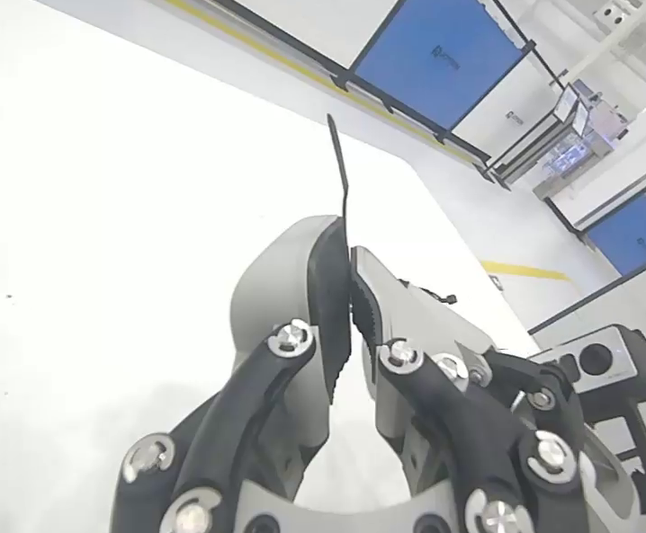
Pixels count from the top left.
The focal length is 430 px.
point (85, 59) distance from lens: 35.4 cm
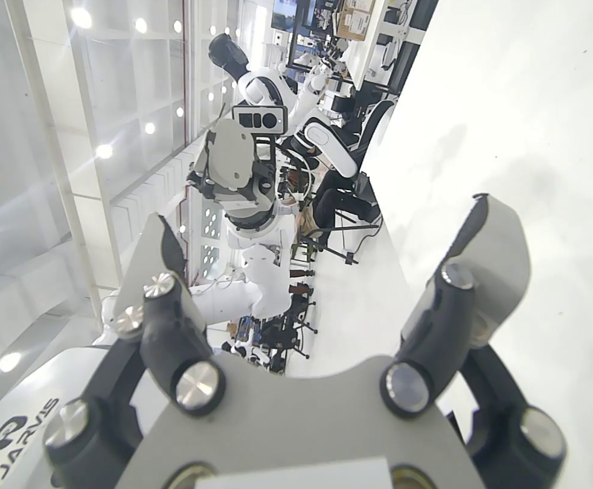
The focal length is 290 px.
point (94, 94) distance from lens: 368.9 cm
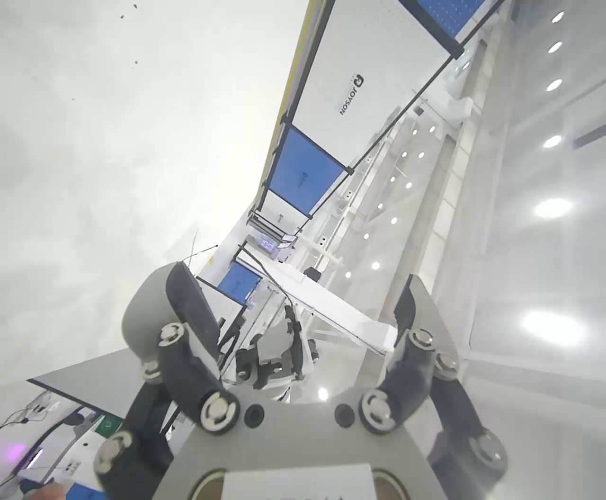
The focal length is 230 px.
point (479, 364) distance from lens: 326.4 cm
